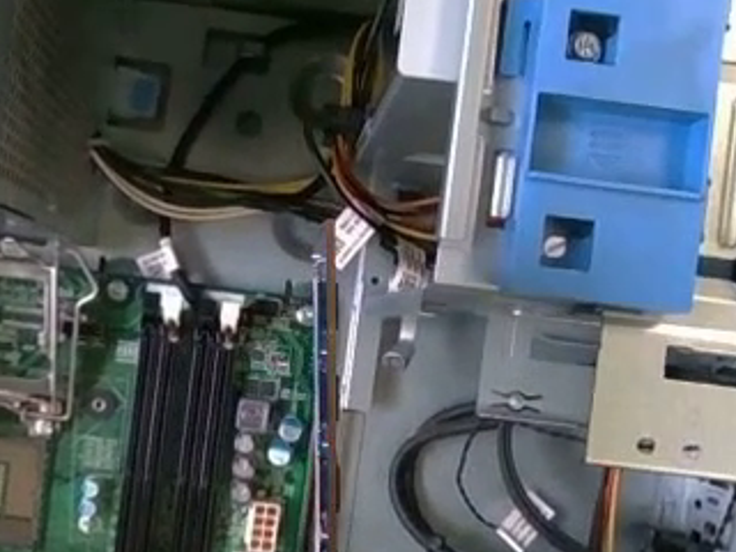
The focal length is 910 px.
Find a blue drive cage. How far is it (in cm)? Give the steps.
Location: (612, 49)
Opposite edges: (518, 96), (712, 120)
Apparent span = sqrt((712 - 518)^2 + (120 - 96)^2) = 195 px
True span: about 4.1 cm
Distance = focal length * true span / apparent span = 910 * 4.1 / 195 = 19.1 cm
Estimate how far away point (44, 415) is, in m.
0.337
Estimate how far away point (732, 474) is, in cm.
19.7
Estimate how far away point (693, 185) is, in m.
0.189
